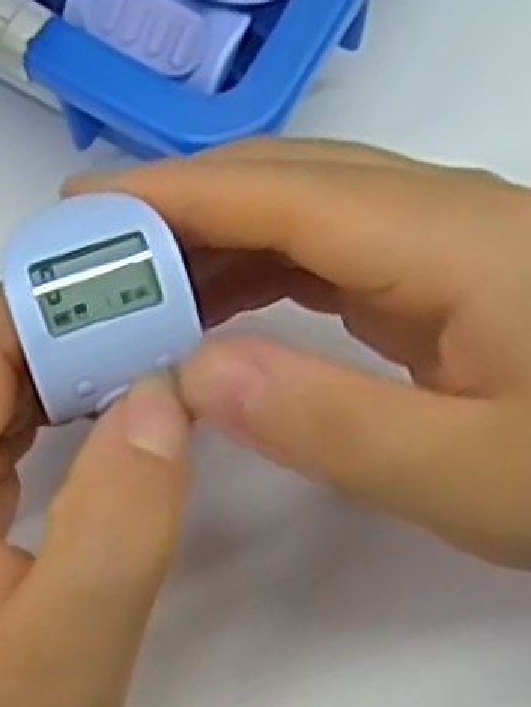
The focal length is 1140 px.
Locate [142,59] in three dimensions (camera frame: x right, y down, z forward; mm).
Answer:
(-27, -63, 252)

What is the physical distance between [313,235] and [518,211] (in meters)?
0.035

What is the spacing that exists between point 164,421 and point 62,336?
0.076 feet

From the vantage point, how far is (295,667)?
0.936 ft

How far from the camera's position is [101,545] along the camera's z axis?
0.184 m

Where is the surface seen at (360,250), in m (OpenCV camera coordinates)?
(0.016, -0.017, 0.199)

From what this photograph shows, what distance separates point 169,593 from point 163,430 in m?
0.098

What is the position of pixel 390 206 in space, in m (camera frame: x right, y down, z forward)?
(0.021, -0.024, 0.197)

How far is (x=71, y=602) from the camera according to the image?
0.607ft

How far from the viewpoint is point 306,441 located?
19.6 cm

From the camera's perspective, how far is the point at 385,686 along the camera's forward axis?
0.935 feet

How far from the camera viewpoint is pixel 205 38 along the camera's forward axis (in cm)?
25.6

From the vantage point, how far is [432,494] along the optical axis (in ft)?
0.652

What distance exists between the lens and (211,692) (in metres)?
0.280

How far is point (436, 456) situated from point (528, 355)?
0.076ft

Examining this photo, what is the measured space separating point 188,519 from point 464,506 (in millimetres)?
103

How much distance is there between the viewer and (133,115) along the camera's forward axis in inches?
9.98

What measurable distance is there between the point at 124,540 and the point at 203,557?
10.2 centimetres
